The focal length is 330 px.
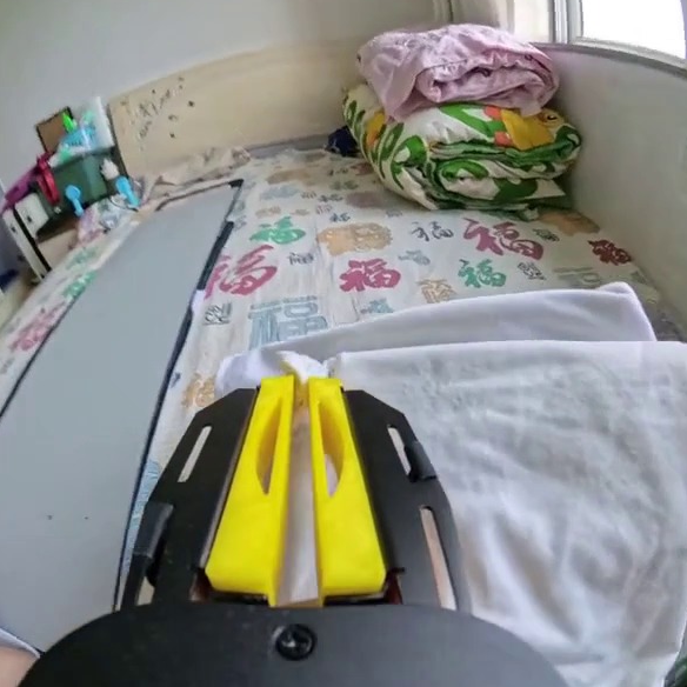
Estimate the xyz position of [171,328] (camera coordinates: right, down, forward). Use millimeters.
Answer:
(-326, -35, 577)

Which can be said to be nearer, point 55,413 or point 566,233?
point 55,413

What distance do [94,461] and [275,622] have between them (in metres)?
0.504

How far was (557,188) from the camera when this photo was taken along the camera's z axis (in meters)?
0.846

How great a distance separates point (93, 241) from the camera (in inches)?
45.01

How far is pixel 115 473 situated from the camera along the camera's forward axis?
36.4 centimetres

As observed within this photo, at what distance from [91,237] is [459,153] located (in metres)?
1.494

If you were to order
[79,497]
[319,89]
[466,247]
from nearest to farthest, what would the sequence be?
[79,497] → [466,247] → [319,89]

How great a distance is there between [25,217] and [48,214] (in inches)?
6.21

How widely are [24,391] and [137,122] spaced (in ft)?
5.892

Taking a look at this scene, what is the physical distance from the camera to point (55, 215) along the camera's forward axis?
1.458 m

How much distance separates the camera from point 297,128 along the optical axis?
5.433 ft

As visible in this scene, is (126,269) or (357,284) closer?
(357,284)

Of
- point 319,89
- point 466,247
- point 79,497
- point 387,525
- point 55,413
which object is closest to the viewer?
point 387,525

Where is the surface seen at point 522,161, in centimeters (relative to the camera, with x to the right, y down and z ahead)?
(51.2, -51.5, 80.5)

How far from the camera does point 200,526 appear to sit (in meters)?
0.060

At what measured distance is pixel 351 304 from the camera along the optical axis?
601 mm

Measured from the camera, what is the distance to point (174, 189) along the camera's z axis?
1.399 metres

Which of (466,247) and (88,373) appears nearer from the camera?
(88,373)

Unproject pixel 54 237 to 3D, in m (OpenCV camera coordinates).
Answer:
(-1.612, -0.679, 1.400)

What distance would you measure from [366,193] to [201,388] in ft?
2.763

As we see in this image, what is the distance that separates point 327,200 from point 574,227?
749mm

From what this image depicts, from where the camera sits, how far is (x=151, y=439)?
16.03 inches
